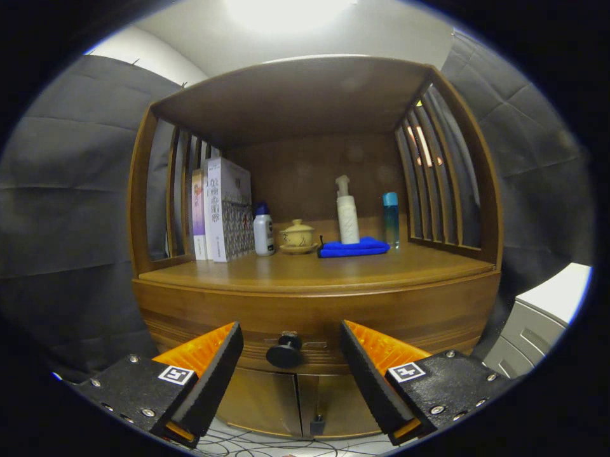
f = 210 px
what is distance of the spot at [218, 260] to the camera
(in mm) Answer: I'd estimate 390 millimeters.
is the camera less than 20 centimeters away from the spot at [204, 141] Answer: No
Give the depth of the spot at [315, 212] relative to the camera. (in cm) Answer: I'd say 56.7 centimeters.
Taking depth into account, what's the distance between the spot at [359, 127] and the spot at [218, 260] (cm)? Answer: It's about 52.6 centimeters.
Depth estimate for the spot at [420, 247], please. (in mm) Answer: Estimated at 412 millimeters.
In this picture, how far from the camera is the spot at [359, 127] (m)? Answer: The depth is 0.502 meters.
